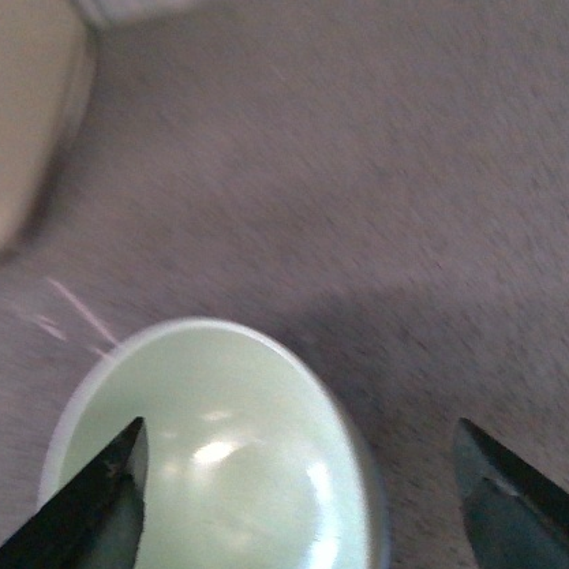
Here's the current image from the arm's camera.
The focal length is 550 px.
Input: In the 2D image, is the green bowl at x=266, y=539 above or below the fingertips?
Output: below
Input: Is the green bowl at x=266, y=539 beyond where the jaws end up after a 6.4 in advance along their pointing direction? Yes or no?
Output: no
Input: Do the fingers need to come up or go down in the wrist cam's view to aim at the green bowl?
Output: down
